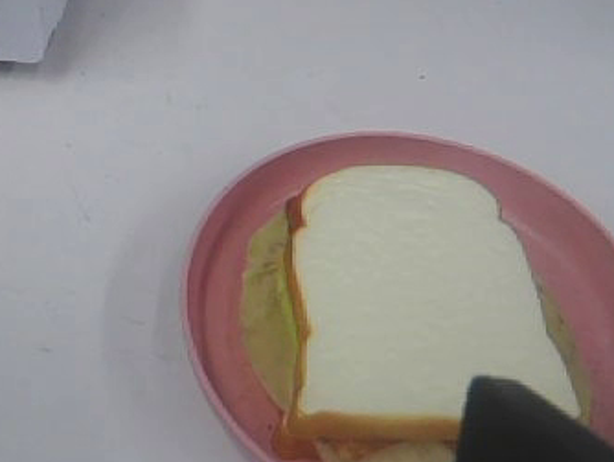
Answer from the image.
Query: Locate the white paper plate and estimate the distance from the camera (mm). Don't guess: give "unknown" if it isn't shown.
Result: unknown
Query: Does this frame include the pink plate? Answer yes or no.
Result: Yes.
